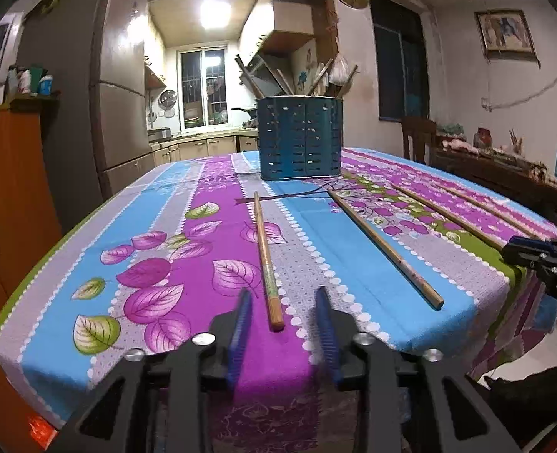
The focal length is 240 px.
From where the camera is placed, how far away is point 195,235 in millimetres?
220

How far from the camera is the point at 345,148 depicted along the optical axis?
0.855 meters

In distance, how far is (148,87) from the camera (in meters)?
2.558

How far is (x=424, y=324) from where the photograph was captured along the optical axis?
10.5 cm

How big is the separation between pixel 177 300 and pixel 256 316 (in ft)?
0.177

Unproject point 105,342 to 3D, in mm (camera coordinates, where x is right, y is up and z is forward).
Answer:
(-102, -66, 98)

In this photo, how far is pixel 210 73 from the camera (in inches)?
119.41

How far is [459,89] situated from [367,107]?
121.2cm

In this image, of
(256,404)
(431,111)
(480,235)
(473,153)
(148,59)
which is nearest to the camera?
(256,404)

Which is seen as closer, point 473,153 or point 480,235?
point 480,235

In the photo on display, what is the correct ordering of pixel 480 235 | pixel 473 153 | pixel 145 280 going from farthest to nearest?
pixel 473 153 > pixel 480 235 > pixel 145 280

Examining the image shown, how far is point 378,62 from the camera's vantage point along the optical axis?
4.948 ft

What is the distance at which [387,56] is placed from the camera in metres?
1.520

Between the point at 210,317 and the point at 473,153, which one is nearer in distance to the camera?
the point at 210,317

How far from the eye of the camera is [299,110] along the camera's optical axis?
0.350m

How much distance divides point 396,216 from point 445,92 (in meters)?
2.593

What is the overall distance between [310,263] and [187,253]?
10.3 centimetres

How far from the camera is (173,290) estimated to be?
0.146 m

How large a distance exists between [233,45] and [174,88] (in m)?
1.129

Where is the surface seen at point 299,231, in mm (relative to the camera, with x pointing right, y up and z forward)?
(20, -4, 220)

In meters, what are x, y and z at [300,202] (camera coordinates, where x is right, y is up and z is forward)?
(0.027, 0.029, 0.290)

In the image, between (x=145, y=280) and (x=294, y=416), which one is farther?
(x=145, y=280)
